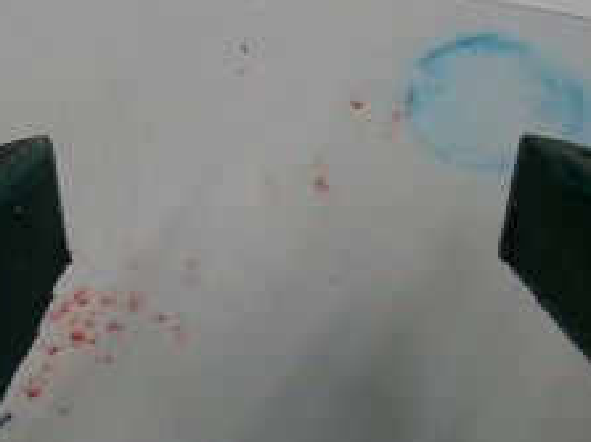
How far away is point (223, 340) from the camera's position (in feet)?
0.468

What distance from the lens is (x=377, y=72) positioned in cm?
17.7

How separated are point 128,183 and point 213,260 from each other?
41 mm

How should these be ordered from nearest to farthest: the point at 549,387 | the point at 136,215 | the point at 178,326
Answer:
1. the point at 549,387
2. the point at 178,326
3. the point at 136,215

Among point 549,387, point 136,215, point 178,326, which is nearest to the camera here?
point 549,387

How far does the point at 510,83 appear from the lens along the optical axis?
165mm

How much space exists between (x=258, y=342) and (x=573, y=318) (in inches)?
2.89

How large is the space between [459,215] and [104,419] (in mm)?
101

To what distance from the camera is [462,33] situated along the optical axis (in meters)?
0.178

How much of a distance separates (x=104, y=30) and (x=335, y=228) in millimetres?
128

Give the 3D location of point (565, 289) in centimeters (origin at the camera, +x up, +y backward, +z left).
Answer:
(-1.1, -9.1, -4.1)

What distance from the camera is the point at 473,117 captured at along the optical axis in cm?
16.2

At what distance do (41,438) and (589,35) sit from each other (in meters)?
0.183

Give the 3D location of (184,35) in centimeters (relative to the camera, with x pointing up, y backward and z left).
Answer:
(6.7, -20.4, 4.0)

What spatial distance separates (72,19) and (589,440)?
219 mm

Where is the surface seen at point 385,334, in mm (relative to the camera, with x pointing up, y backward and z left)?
(-26, -136, -21)

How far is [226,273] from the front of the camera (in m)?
0.152

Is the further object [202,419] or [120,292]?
[120,292]

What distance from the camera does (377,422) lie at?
0.127 m

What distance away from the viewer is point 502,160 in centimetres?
15.3

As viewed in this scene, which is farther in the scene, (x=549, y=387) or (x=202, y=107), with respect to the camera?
(x=202, y=107)

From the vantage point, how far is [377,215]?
152mm

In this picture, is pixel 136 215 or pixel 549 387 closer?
pixel 549 387
